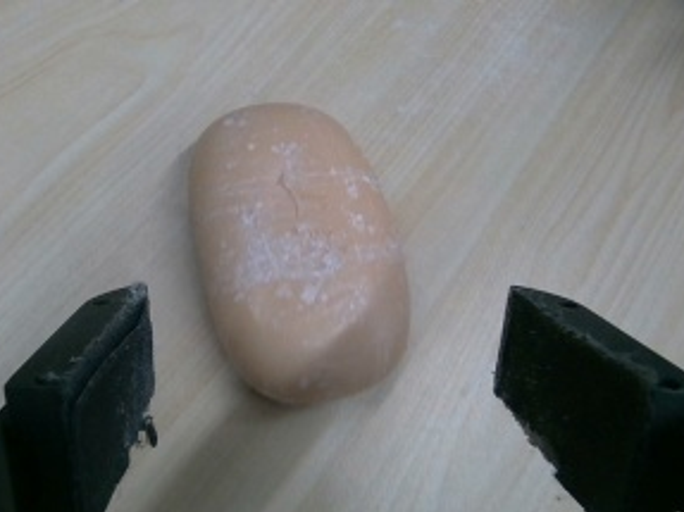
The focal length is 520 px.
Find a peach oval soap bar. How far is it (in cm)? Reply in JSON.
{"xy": [301, 258], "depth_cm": 13.3}
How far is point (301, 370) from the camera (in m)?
0.129
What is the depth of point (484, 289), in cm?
17.3
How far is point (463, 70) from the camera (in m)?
0.203
